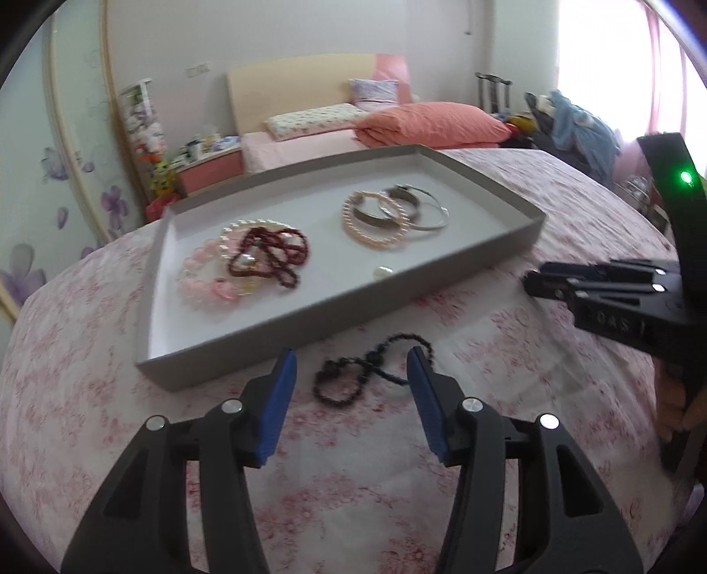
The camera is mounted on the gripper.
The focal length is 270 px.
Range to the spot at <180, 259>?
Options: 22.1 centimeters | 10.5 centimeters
22.1 centimeters
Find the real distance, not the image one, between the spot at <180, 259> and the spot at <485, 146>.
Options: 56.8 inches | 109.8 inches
56.8 inches
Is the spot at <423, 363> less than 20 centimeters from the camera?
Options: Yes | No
Yes
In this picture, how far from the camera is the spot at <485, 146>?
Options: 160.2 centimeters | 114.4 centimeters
114.4 centimeters
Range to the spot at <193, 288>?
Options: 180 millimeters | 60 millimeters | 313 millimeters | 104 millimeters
180 millimeters
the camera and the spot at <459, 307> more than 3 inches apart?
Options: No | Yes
Yes
